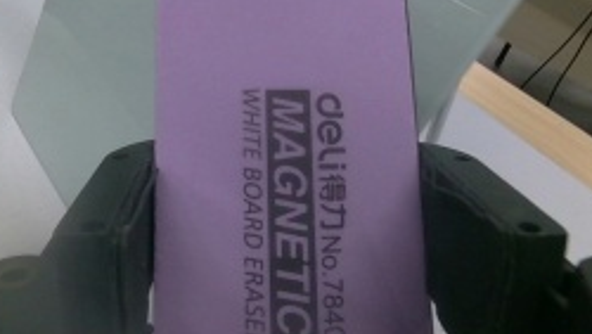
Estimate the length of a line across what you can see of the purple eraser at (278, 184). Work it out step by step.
Real size ≈ 4.6 cm
Edge pixels: (157, 184), (417, 184)
Size in pixels = 417 − 157 = 260 px
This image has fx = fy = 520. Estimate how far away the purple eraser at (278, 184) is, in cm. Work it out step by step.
Depth = focal length × real size ÷ size in pixels = 520 × 4.6 ÷ 260 = 9.2 cm
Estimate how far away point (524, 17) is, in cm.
134.7
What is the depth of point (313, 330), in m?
0.088
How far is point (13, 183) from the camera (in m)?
0.277
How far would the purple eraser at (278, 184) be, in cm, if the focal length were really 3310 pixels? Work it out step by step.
Depth = focal length × real size ÷ size in pixels = 3310 × 4.6 ÷ 260 = 58.6 cm
